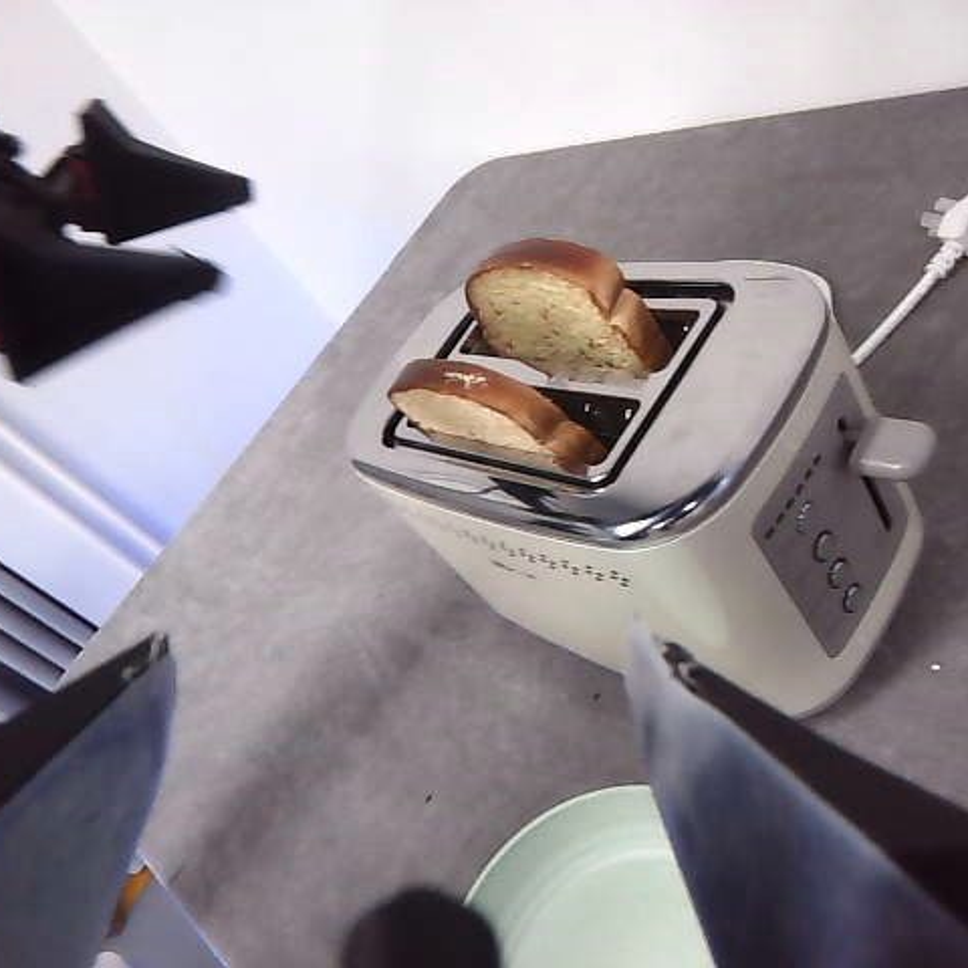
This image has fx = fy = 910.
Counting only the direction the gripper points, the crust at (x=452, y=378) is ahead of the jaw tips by 28.1 centimetres.
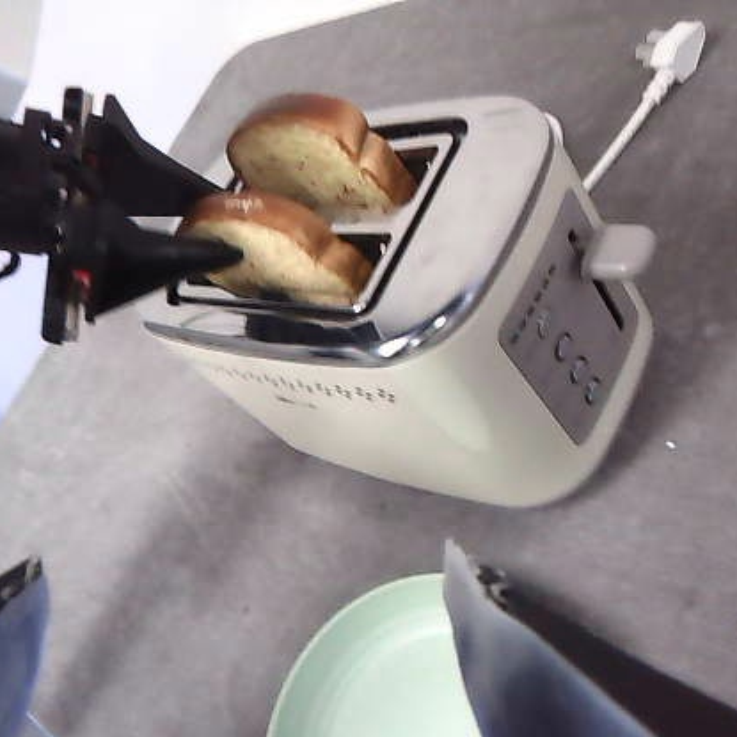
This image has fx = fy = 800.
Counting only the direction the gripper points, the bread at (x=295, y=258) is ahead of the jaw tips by 26.7 centimetres.
